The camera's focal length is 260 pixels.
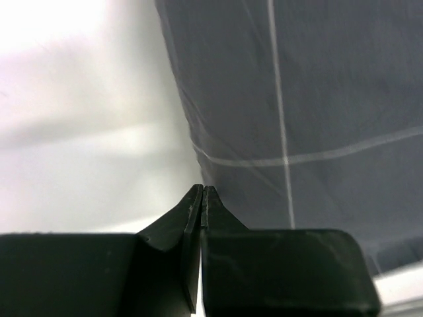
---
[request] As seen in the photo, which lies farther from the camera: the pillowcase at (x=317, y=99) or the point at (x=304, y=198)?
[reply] That would be the point at (x=304, y=198).
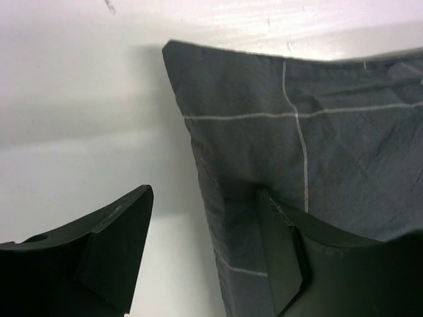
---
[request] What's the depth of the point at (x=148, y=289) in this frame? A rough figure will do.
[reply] 24 centimetres.
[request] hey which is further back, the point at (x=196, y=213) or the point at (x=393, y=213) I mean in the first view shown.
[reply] The point at (x=393, y=213), I'd say.
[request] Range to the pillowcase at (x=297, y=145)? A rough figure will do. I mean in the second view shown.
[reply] Estimated at 16 centimetres.
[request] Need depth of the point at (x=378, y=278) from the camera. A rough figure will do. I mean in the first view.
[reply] It's 29 centimetres away.
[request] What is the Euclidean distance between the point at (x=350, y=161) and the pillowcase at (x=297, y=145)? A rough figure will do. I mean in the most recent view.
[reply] Close to 4 centimetres.
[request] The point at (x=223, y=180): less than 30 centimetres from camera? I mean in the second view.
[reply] yep
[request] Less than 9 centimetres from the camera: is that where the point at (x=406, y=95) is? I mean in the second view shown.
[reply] nope
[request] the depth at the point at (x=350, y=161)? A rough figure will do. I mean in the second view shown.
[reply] Around 17 centimetres.
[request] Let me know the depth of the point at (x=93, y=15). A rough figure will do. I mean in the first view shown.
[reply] 17 centimetres or so.
